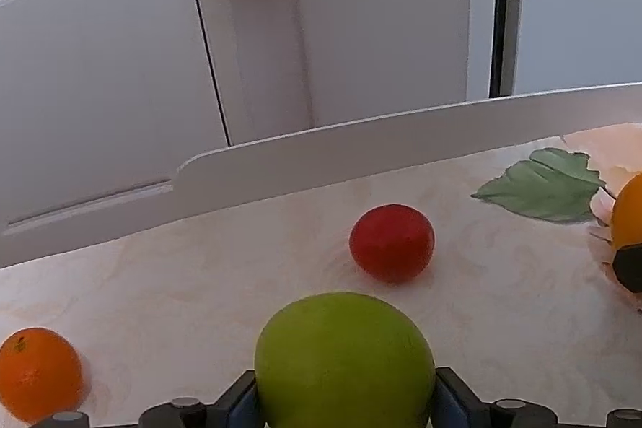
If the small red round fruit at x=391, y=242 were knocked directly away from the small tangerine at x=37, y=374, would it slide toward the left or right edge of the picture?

right

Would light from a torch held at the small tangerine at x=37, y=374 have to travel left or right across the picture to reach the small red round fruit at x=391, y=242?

right

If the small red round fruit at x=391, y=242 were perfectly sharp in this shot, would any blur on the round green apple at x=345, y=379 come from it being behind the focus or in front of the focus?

in front of the focus

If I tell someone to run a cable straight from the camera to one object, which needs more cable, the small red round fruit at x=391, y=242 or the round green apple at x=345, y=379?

the small red round fruit

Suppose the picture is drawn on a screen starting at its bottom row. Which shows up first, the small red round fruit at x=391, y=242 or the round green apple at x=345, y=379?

the round green apple

